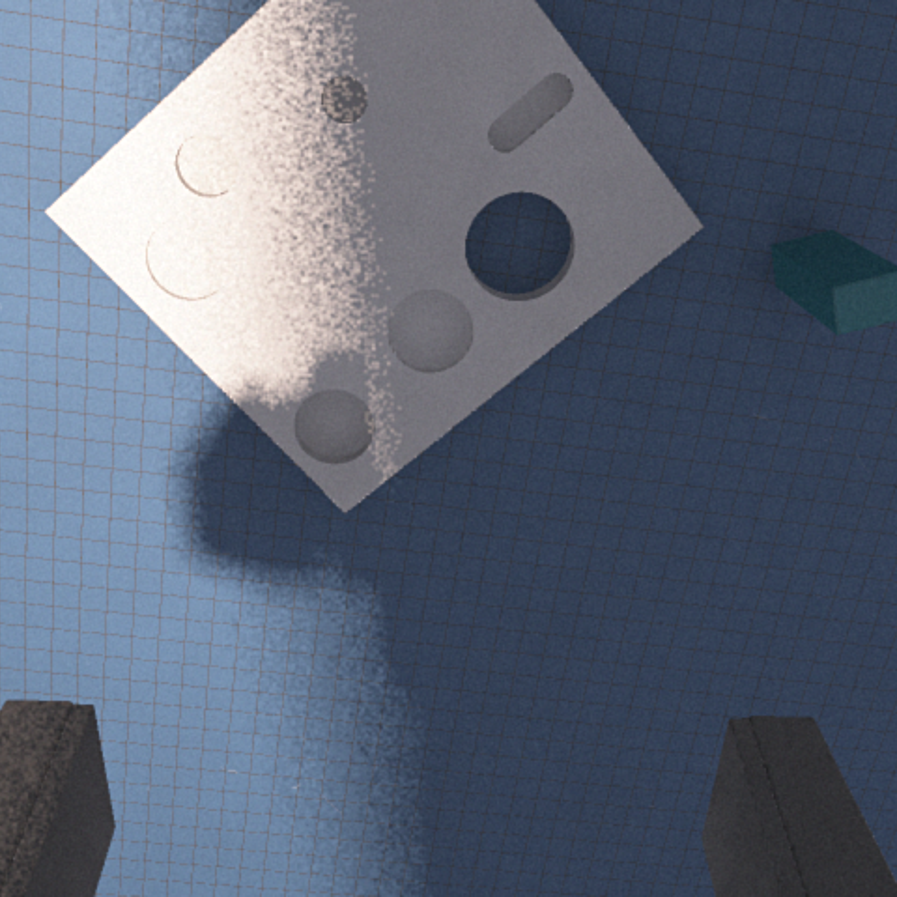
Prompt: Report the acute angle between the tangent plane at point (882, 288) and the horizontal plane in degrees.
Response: 1

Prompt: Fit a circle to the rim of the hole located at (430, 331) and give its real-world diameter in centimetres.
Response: 3.6

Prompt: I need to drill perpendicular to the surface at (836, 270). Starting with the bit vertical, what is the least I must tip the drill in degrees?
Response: 90

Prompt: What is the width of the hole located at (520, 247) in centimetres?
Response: 4.5

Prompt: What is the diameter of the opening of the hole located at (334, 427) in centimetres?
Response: 3.5

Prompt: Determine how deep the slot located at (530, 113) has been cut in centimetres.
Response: 0.5

